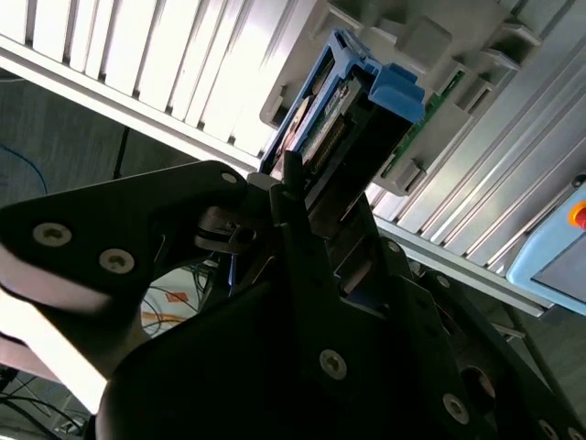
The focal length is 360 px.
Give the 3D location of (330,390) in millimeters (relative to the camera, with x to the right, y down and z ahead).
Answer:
(7, 30, 63)

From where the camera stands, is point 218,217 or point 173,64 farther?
point 173,64

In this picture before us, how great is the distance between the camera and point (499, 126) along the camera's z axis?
412mm

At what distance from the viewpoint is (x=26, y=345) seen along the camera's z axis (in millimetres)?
78

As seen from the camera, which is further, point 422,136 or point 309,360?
point 422,136

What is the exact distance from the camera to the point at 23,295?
0.067 metres

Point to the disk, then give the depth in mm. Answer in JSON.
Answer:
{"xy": [333, 109], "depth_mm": 147}

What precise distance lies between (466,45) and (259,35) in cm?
21.1

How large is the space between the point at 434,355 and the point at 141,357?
6.1 cm

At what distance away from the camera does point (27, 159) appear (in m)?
1.381

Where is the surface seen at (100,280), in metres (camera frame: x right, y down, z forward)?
(-0.035, 0.011, 0.066)

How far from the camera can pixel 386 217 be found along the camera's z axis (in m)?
0.483

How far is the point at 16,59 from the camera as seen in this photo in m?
0.399

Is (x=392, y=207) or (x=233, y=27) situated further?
(x=392, y=207)

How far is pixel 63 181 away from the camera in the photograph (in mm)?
1419

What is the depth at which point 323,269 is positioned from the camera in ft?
0.301

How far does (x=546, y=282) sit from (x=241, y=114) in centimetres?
45.8

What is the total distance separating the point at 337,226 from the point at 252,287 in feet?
0.211
